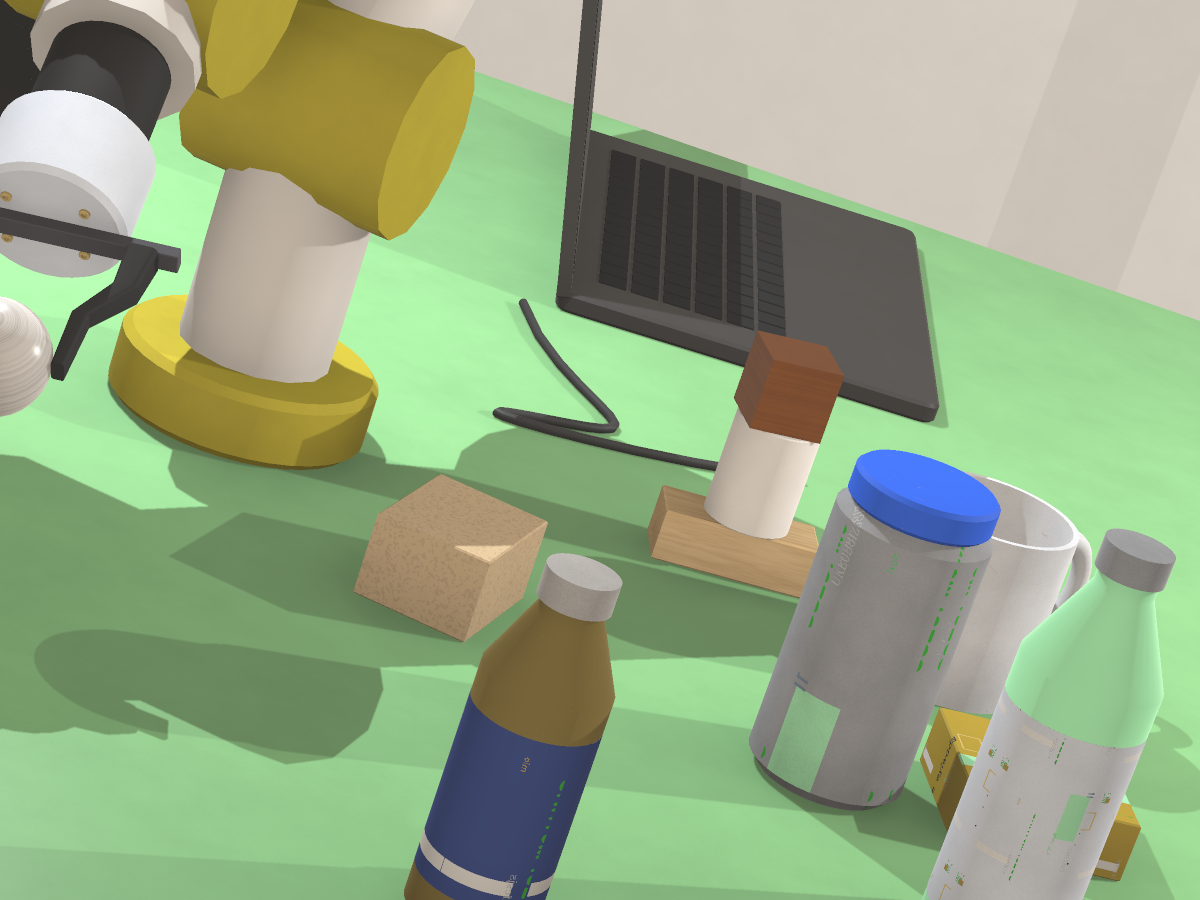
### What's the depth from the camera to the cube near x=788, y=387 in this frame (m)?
1.94 m

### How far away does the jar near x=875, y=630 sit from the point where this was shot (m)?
1.74 m

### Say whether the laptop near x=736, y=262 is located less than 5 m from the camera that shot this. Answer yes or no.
yes

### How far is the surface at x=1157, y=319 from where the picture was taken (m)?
2.62 m

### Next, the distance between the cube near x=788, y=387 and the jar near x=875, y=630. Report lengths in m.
0.23 m

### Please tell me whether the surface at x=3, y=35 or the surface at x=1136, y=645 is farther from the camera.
the surface at x=3, y=35

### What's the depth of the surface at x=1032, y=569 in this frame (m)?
1.90 m

